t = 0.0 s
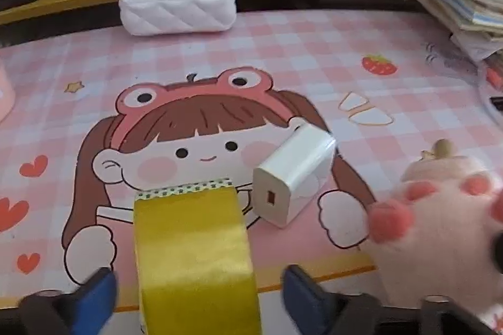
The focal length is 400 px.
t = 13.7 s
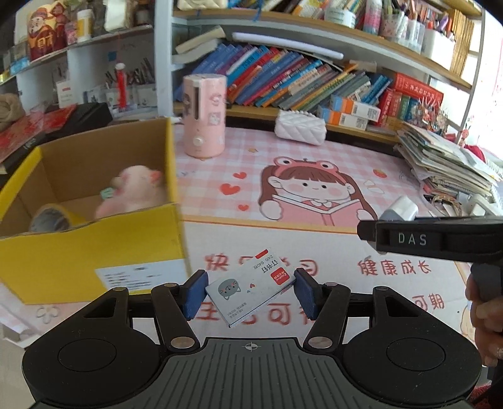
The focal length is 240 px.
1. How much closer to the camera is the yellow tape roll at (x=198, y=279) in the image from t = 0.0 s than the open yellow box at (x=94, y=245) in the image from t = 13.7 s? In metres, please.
0.022 metres
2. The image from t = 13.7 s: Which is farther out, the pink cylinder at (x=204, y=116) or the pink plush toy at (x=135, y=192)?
the pink cylinder
